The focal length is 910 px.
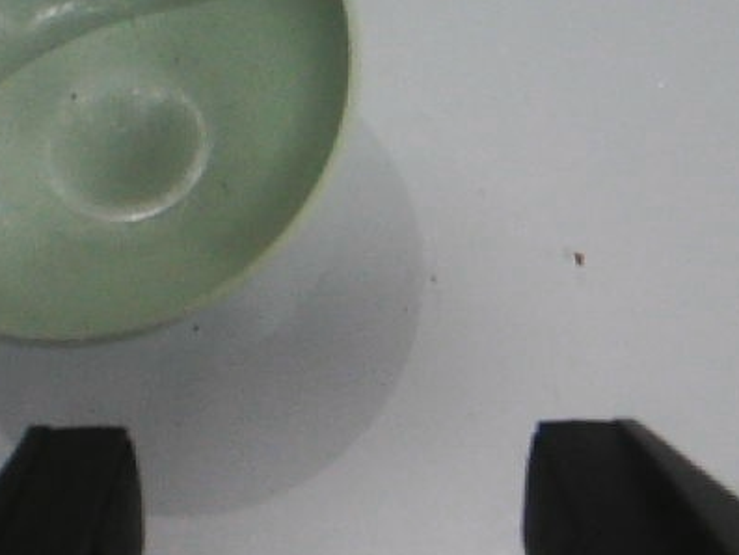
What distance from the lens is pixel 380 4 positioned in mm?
292

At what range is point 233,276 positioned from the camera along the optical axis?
229 millimetres

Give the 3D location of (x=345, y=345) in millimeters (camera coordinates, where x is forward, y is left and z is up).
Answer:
(271, 7, -20)

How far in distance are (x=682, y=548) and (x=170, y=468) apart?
7.63 inches

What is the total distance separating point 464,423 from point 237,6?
0.140 meters

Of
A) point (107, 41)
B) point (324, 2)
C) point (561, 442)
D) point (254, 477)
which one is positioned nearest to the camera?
point (561, 442)

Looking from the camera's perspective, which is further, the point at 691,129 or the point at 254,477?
the point at 691,129

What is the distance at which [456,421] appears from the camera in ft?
0.887

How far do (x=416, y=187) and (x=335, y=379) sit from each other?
2.50 inches

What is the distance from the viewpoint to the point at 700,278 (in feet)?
0.931

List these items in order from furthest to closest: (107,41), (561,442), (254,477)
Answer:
(107,41) → (254,477) → (561,442)

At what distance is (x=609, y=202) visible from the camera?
286mm

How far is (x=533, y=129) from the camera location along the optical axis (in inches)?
11.33

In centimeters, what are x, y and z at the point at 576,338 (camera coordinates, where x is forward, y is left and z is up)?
(27.7, -6.1, -1.8)

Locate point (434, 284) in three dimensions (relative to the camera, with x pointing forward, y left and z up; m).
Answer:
(0.277, -0.019, -0.002)

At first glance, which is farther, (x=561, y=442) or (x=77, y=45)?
(x=77, y=45)

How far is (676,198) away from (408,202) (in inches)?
3.23

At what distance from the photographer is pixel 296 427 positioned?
0.873 feet

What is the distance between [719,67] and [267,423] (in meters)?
0.179

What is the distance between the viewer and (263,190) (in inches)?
10.31

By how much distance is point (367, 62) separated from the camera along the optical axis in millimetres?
288

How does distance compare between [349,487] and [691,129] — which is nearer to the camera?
[349,487]

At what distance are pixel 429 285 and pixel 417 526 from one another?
0.226ft
